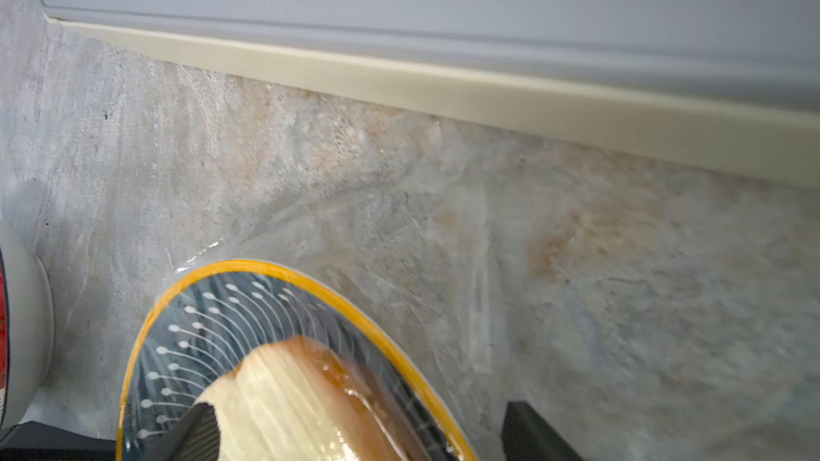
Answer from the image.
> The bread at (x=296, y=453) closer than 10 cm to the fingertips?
Yes.
